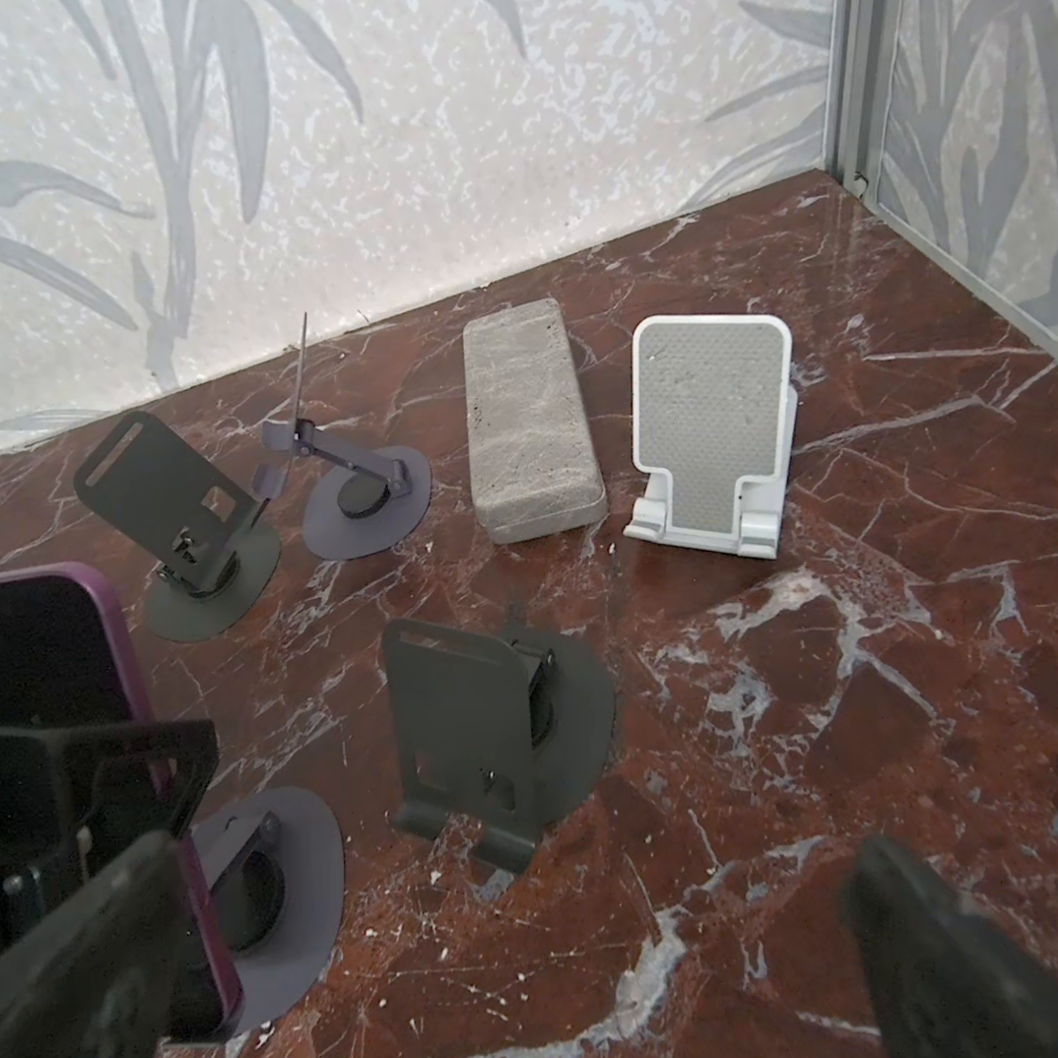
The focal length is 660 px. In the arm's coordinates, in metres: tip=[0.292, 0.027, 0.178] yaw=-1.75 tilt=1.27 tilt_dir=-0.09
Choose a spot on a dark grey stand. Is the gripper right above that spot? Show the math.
Dark grey stand: at (501, 704)
Going straight down, the gripper lands at: (663, 1056)
Offset right in the picture ≈ -0.034 m
Offset up in the picture ≈ 0.081 m
Picture right, in the arm's axes = (cos(yaw), sin(yaw)) = (cos(-1.75), sin(-1.75)) = (-0.178, -0.984)
Picture up, in the arm's axes = (-sin(yaw), cos(yaw)) = (0.984, -0.178)
Move = offset right × picture right + offset up × picture up = -0.034 × (-0.178, -0.984) + 0.081 × (0.984, -0.178) = (0.086, 0.019) m
Target = tip + move = (0.292, 0.027) + (0.086, 0.019) = (0.378, 0.046) m
Distance to move = √(0.086² + 0.019²) = 0.088 m
Lined up (within 0.02 m)? 0.088 ≥ 0.02, so no
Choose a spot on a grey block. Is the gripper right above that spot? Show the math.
Grey block: at (541, 495)
Going straight down, the gripper lands at: (663, 1056)
Offset right in the picture ≈ -0.026 m
Offset up in the picture ≈ 0.203 m
Picture right, in the arm's axes = (cos(yaw), sin(yaw)) = (cos(-1.75), sin(-1.75)) = (-0.178, -0.984)
Picture up, in the arm's axes = (-sin(yaw), cos(yaw)) = (0.984, -0.178)
Move = offset right × picture right + offset up × picture up = -0.026 × (-0.178, -0.984) + 0.203 × (0.984, -0.178) = (0.204, -0.011) m
Target = tip + move = (0.292, 0.027) + (0.204, -0.011) = (0.496, 0.016) m
Distance to move = √(0.204² + (-0.011)²) = 0.204 m
Lined up (within 0.02 m)? 0.204 ≥ 0.02, so no
